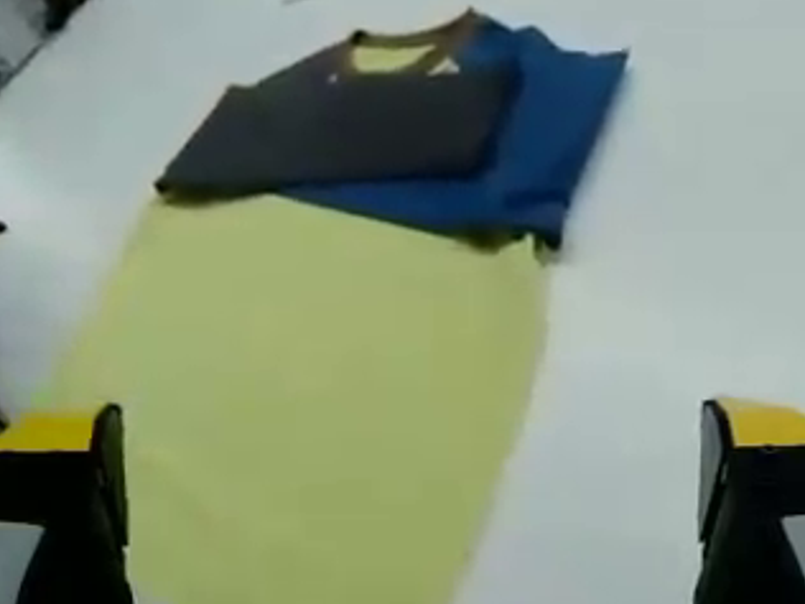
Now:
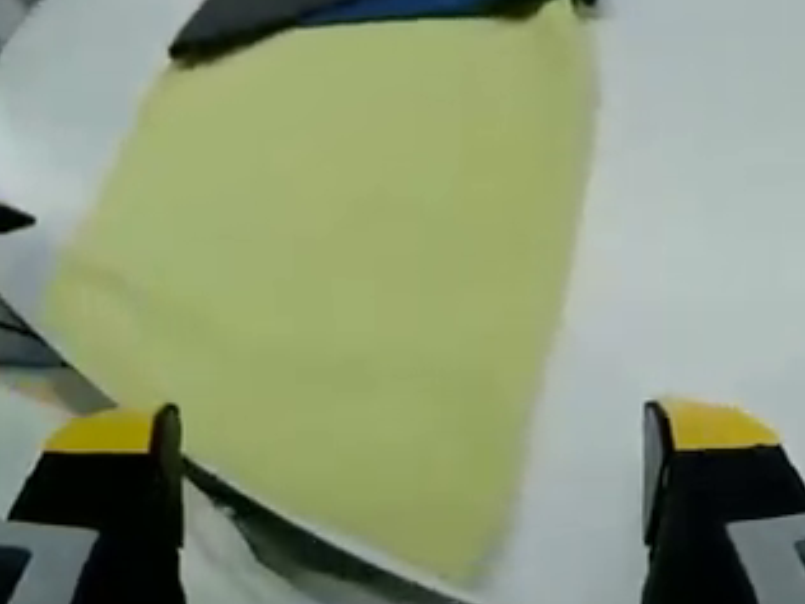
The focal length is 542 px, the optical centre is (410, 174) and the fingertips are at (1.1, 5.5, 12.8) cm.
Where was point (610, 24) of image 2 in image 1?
[571, 269]
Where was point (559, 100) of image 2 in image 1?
[506, 355]
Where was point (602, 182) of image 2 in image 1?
[530, 449]
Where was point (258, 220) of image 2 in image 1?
[224, 407]
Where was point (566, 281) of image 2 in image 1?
[483, 532]
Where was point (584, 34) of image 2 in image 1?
[544, 280]
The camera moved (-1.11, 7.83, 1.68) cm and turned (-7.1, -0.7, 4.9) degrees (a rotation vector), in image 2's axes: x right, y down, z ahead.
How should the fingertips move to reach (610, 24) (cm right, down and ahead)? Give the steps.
Same point in image 1: (571, 269)
Lens distortion: too large to triangulate
Estimated depth ≈ 22.8 cm
Right of the camera ≈ 9.1 cm
Down from the camera ≈ -6.9 cm
Offset = (right, down, depth) - fingertips = (9.1, -6.9, 22.8) - (1.1, 5.5, 12.8) = (8.0, -12.4, 10.0) cm
Would closing now pinch that exact spot? no
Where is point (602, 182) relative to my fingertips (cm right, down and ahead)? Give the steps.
Same point in image 1: (530, 449)
Lens distortion: too large to triangulate
Estimated depth ≈ 18.8 cm
Right of the camera ≈ 7.0 cm
Down from the camera ≈ 0.3 cm
Offset = (right, down, depth) - fingertips = (7.0, 0.3, 18.8) - (1.1, 5.5, 12.8) = (5.9, -5.2, 6.0) cm
Would closing now pinch that exact spot? no
